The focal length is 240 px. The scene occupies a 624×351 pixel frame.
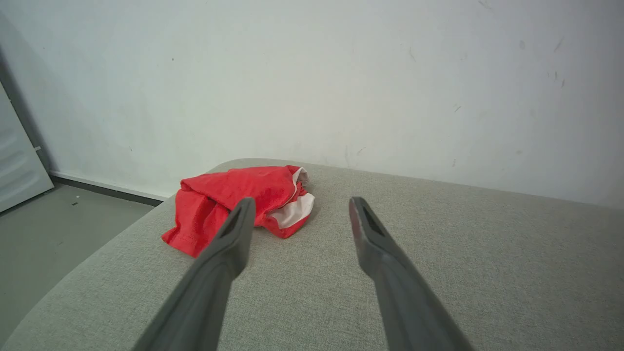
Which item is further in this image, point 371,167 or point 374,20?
point 371,167

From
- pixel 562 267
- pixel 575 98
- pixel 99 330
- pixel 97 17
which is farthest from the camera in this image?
pixel 97 17

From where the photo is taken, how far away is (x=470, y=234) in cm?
31.1

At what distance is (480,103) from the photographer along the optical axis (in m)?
0.508

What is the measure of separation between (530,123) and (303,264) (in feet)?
1.852

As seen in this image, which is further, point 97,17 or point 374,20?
point 97,17

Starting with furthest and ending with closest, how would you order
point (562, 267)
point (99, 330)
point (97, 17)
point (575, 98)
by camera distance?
point (97, 17)
point (575, 98)
point (562, 267)
point (99, 330)

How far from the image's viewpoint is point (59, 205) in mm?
1035

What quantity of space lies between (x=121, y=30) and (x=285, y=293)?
0.876m

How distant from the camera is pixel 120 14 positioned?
66.3 centimetres

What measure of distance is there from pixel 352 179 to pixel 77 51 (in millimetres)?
1009

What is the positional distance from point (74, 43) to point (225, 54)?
590 millimetres

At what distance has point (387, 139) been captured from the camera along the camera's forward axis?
60.7 cm

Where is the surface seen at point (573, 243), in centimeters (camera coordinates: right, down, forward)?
(34.8, 9.9, 29.8)

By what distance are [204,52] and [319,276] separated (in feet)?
2.132

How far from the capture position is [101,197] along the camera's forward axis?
110.0 cm

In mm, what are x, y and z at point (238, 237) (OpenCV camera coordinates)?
(-24, 23, 80)

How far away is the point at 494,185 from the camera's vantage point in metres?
0.575

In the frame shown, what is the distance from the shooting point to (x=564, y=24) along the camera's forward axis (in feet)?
1.336

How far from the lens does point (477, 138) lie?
1.778 ft

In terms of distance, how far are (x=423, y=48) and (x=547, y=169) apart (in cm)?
39.4

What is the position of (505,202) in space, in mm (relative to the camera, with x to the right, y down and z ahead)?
(329, 57, 396)

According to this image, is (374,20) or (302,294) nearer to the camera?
(302,294)
